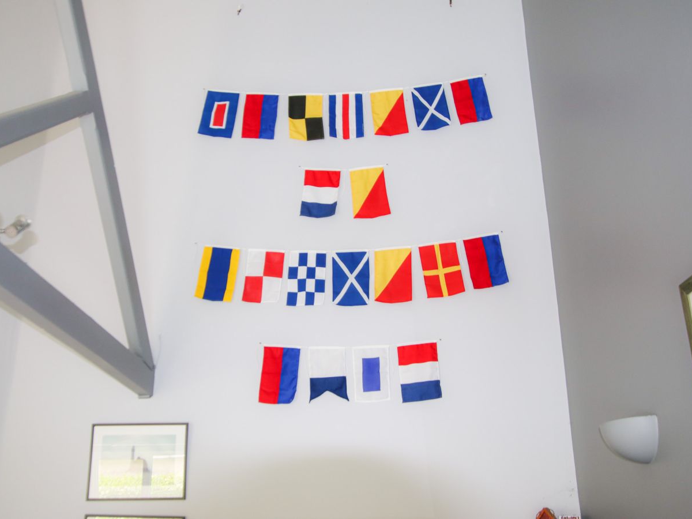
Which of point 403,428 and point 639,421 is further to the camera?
point 403,428

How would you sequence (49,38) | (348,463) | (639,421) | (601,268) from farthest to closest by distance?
1. (49,38)
2. (348,463)
3. (601,268)
4. (639,421)

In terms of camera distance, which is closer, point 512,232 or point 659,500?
point 659,500

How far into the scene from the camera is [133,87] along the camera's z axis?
3.59 meters

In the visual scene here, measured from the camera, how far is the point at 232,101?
352 cm

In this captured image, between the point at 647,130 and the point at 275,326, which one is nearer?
the point at 647,130

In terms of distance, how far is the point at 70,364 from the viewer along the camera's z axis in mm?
3223

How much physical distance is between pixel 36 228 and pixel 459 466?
8.94 ft

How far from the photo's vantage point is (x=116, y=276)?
118 inches

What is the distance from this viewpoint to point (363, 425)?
9.99 feet

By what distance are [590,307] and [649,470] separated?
0.80m

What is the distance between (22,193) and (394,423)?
99.0 inches

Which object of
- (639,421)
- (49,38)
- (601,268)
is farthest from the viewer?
(49,38)

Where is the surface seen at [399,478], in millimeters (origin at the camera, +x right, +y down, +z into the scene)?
(277, 1126, 2960)

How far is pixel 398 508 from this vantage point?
115 inches

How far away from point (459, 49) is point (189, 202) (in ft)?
6.22

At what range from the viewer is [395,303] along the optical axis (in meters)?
3.19

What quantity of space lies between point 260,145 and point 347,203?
0.65 m

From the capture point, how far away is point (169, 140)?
3516mm

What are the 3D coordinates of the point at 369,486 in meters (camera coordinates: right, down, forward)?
(0.12, 1.17, 2.96)

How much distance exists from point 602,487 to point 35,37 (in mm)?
4043

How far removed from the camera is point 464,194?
3.33 meters

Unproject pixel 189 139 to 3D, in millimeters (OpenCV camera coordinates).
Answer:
(-951, -731, 3521)
